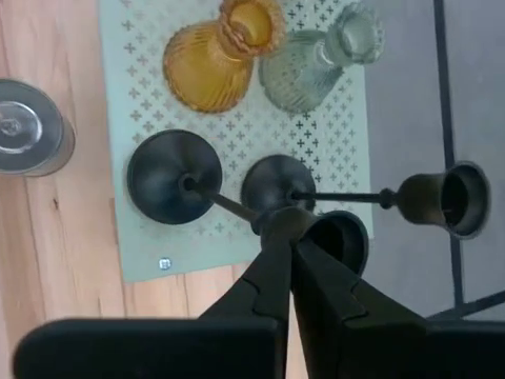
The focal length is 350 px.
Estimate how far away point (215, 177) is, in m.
0.26
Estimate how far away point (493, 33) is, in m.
1.85
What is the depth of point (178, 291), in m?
0.41
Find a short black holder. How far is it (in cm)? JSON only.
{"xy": [439, 199], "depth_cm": 14.0}
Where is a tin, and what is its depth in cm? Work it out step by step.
Location: (20, 145)
Edges: (7, 172), (16, 80)
Apparent span = sqrt((16 - 7)^2 + (172 - 80)^2) = 92 px
Actual span: about 7.3 cm
Distance from the camera = focal length * actual span / apparent span = 350 * 7.3 / 92 = 27.8 cm
